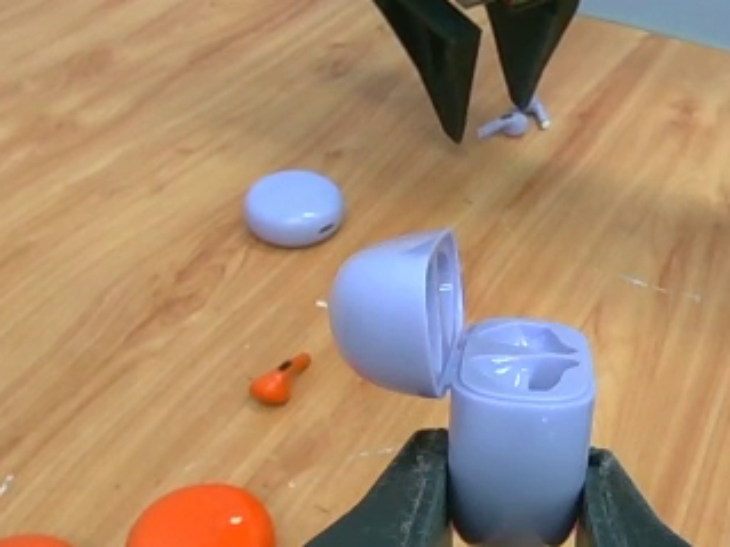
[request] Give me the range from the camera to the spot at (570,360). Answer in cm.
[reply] Roughly 12.9 centimetres.
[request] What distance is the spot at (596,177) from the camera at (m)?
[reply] Roughly 0.507 metres.
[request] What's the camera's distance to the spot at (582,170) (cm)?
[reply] Roughly 51.4 centimetres.
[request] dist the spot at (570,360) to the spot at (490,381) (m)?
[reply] Roughly 0.016 metres.
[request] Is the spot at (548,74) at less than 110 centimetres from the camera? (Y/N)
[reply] Y.
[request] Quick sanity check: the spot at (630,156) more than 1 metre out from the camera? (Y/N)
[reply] N.
